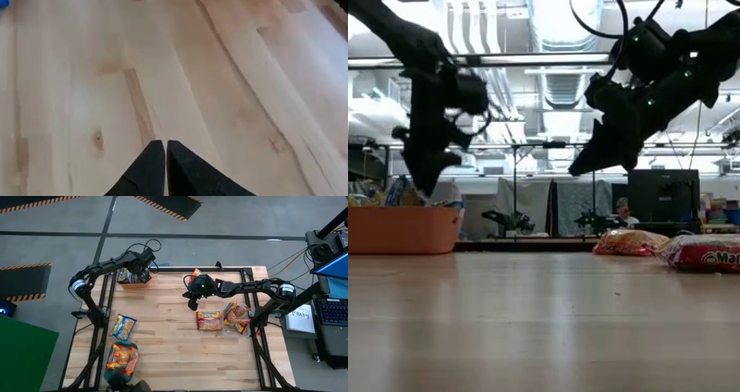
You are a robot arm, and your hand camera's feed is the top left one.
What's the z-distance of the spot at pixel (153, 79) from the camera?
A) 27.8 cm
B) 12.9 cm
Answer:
A
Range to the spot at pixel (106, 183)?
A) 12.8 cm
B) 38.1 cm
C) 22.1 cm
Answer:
C
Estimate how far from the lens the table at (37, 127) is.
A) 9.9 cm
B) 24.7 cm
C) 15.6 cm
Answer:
B
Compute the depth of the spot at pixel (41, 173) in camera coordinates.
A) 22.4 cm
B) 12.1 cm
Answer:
A
